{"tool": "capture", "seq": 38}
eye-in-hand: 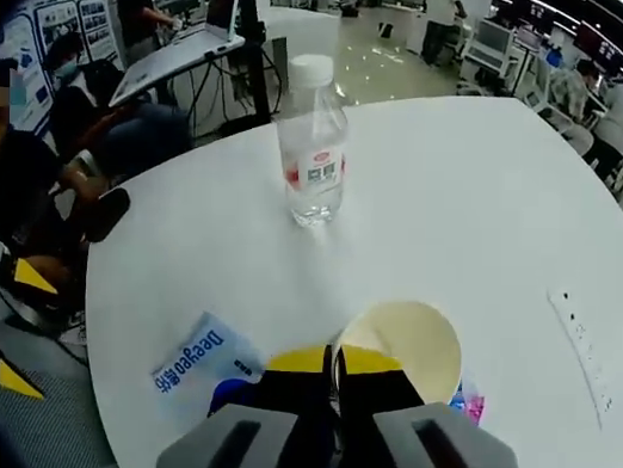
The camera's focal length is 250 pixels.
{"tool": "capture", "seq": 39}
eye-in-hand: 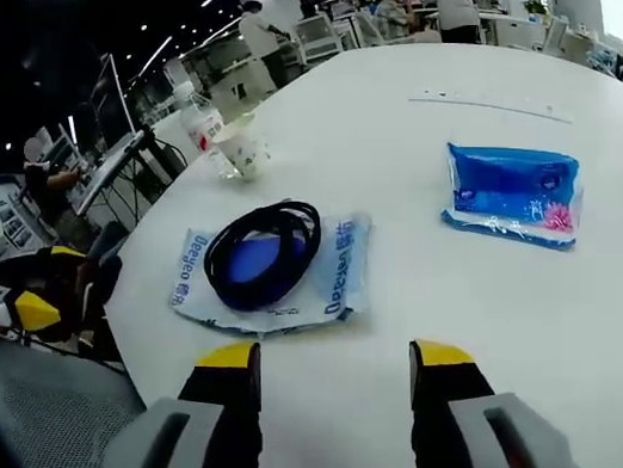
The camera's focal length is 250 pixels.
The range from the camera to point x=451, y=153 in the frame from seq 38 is 35 cm.
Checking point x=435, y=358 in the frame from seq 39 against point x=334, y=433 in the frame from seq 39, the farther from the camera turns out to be point x=334, y=433 in the frame from seq 39.
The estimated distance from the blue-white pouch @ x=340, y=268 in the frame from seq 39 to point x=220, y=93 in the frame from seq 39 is 544 cm.
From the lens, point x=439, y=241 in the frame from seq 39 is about 18 cm away.
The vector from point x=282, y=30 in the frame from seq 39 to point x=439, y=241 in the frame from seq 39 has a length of 337 cm.
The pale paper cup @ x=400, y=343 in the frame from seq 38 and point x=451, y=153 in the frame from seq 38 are 34 cm apart.
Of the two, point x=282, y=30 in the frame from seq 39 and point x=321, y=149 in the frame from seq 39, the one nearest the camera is point x=321, y=149 in the frame from seq 39.
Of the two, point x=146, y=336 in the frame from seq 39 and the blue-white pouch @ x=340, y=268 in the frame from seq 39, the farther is point x=146, y=336 in the frame from seq 39.
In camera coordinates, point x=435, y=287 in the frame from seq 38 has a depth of 23 cm.
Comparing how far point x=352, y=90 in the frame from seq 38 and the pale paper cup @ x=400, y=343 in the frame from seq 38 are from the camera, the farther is point x=352, y=90 in the frame from seq 38.
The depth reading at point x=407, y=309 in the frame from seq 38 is 13 cm.
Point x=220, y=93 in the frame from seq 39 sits 438 cm from the camera.
